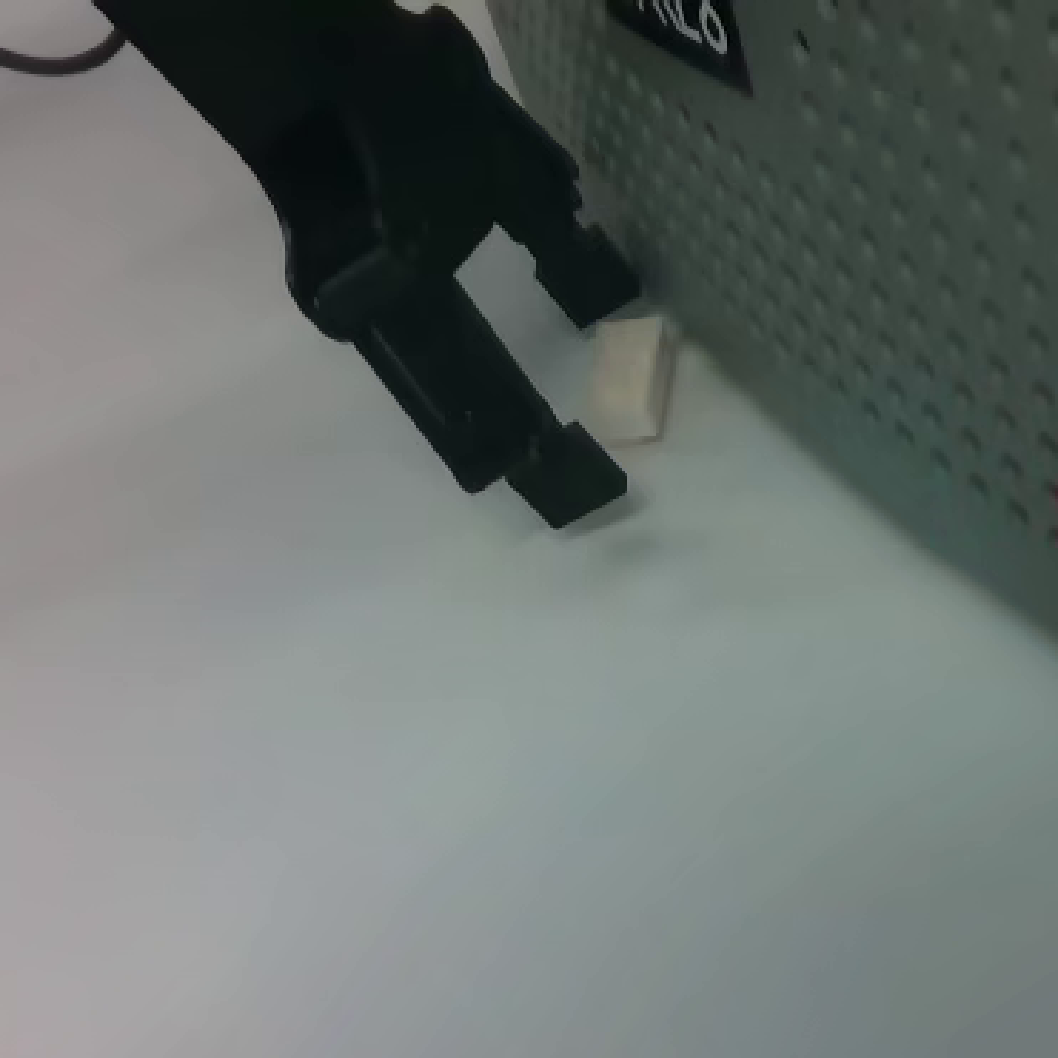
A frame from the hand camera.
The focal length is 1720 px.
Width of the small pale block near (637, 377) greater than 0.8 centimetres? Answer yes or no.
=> Yes.
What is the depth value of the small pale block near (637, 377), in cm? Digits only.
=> 38.9
